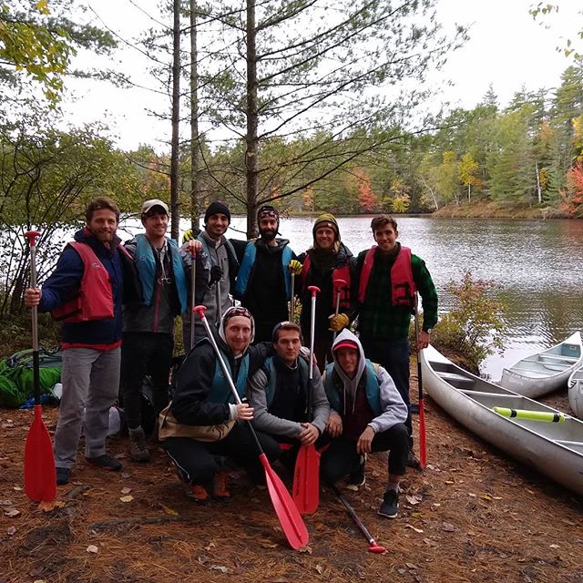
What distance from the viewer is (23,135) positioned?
6453 millimetres

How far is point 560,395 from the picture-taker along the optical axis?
830cm

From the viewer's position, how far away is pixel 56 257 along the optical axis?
23.6ft

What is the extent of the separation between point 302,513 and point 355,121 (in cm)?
464

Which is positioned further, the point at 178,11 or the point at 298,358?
the point at 178,11

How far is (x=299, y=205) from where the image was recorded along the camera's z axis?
967 centimetres

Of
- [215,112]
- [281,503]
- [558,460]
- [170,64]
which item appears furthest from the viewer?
[170,64]

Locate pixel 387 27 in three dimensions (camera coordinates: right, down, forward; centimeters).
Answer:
(113, -311, 572)

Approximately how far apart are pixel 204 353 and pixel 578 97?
46826 millimetres

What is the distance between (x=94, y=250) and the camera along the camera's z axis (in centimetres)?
321

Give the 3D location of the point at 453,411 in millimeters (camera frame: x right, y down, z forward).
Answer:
(1951, 1446, 5859)

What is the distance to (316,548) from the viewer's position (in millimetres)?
2814

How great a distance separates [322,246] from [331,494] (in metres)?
1.94

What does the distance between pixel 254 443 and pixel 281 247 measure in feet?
5.63

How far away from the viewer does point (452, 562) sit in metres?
2.88

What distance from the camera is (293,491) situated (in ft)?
10.5

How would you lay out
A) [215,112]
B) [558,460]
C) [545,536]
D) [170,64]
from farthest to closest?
[170,64], [215,112], [558,460], [545,536]

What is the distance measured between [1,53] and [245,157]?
9.55ft

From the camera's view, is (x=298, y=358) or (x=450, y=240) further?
(x=450, y=240)

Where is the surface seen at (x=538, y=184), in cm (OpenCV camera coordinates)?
(2335, -1011, 4584)

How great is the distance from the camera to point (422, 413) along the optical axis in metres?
4.35

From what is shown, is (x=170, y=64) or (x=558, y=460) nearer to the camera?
(x=558, y=460)

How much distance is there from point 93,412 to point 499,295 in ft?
47.8
